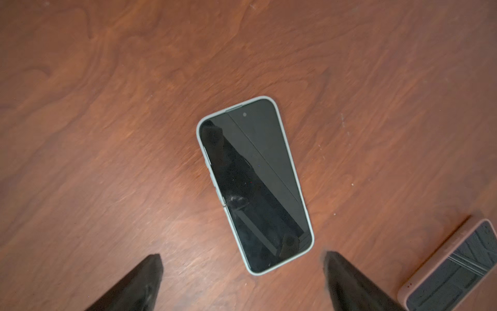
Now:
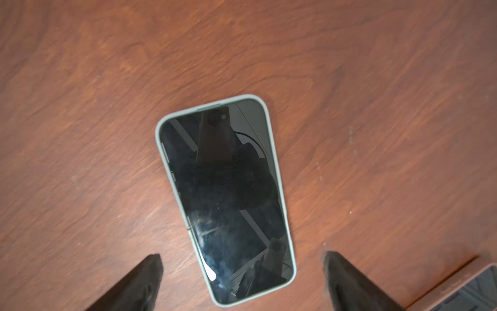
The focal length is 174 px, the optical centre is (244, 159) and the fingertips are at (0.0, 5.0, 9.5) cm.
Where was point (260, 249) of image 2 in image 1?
[282, 219]
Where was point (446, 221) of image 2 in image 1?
[436, 186]
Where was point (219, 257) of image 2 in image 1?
[250, 231]
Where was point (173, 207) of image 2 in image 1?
[209, 192]
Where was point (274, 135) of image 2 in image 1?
[284, 125]
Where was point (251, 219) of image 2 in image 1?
[272, 194]
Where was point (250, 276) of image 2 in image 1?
[277, 245]
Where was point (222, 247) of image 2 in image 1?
[252, 221]
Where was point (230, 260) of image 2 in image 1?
[259, 232]
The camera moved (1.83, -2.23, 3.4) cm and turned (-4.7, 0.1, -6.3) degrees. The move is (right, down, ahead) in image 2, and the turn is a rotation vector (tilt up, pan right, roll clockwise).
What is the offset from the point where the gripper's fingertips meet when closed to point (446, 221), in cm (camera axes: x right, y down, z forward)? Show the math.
Same point in image 1: (436, 186)
Lens distortion: small, but non-square pixels can throw off triangulation
Depth by eye ≈ 18.2 cm
Right of the camera ≈ 21.2 cm
Down from the camera ≈ 6.1 cm
Offset = (right, down, depth) − fingertips = (21.2, 6.1, 18.2) − (0.0, 5.0, 9.5) = (21.2, 1.1, 8.7) cm
Between the fingers? no
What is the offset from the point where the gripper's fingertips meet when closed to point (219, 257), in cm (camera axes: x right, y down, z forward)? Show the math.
Same point in image 1: (250, 231)
Lens distortion: small
With the camera's turn undone = (250, 231) rotated by (4.7, -0.1, 6.3) degrees = (243, 215)
Shift in y = 215 − 257 = -42 px
Pixels from centre = 215 − 159 = 56 px
Depth = (focal length × move down − pixels from centre × move ahead) ÷ shift = (174 × (-2.23) − 56 × 3.4) ÷ (-42) = (-388.02 − 190.4) ÷ (-42) = -578.42 ÷ (-42) = 13.8 cm
Right of the camera ≈ -2.0 cm
Down from the camera ≈ 7.3 cm
Offset = (right, down, depth) − fingertips = (-2.0, 7.3, 13.8) − (0.0, 5.0, 9.5) = (-2.0, 2.3, 4.3) cm
Between the fingers? no
